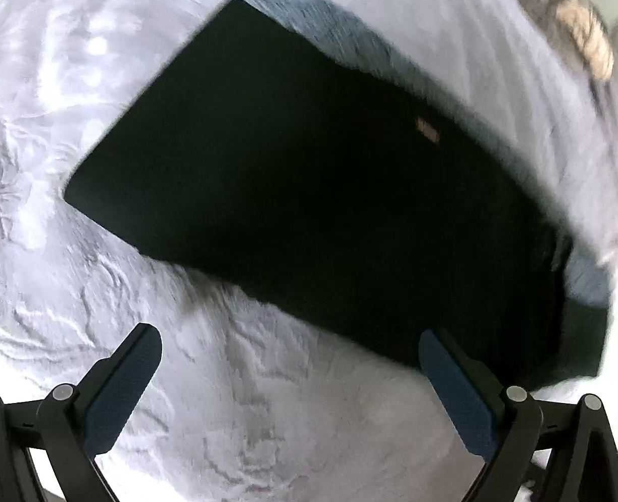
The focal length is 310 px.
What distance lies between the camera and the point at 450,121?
22.7 centimetres

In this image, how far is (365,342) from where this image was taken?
0.603ft

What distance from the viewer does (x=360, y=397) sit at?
17.8 centimetres

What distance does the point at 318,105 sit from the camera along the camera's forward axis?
187 mm

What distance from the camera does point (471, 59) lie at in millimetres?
246

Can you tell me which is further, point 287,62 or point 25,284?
point 287,62

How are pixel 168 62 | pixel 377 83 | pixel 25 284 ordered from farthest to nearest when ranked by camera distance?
pixel 377 83
pixel 168 62
pixel 25 284

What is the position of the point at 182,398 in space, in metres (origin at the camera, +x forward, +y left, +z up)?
(0.146, 0.067, -0.081)

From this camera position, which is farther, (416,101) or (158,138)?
(416,101)

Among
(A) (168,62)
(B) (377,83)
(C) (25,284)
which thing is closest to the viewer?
(C) (25,284)

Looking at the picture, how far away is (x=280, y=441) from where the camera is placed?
0.523ft

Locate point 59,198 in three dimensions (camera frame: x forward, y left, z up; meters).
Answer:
(0.132, 0.140, 0.028)

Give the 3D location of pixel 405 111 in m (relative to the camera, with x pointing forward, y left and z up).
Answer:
(0.211, -0.074, 0.103)

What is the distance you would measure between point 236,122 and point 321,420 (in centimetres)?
18.4

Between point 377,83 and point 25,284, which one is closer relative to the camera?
point 25,284

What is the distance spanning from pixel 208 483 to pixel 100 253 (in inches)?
5.85

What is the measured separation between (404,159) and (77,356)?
0.241 m

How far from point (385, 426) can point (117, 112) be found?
10.19 inches

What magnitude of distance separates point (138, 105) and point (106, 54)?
0.051m

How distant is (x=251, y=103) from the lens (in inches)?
6.79

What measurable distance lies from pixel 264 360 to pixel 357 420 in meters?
0.073

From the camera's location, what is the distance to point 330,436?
0.551 ft

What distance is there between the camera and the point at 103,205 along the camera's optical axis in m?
0.142
